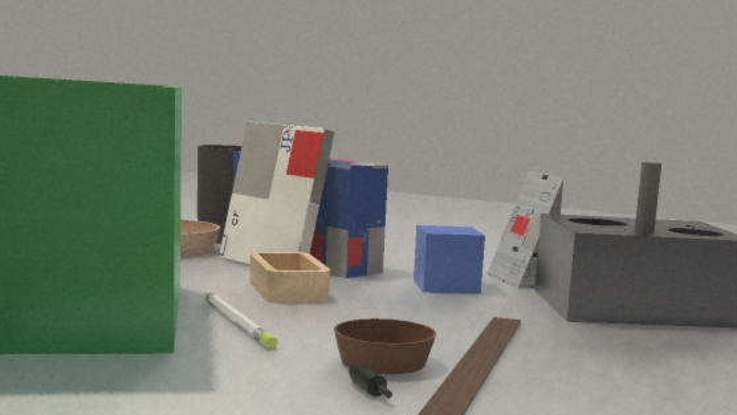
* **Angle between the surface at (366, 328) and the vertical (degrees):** 14
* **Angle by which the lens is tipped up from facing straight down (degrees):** 83
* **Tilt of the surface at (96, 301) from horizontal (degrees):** 90
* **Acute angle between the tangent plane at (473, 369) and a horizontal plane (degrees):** 0
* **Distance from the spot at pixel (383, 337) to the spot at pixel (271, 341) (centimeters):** 6.2
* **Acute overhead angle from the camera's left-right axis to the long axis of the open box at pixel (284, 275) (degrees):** 73
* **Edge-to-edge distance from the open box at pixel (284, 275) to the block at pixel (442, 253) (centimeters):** 7.6
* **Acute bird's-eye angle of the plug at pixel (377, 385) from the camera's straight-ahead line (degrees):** 24
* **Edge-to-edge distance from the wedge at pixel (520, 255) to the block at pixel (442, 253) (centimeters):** 3.0
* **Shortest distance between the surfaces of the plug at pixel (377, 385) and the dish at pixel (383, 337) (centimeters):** 1.1
